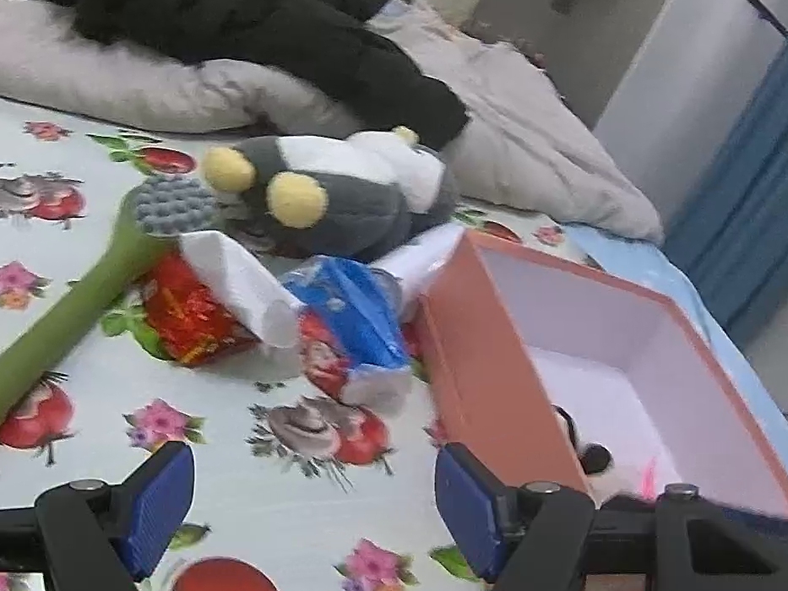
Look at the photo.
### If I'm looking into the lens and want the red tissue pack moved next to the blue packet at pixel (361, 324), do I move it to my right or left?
left

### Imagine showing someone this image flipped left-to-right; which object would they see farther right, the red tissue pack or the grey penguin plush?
the red tissue pack

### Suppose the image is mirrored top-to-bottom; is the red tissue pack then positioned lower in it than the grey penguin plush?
no

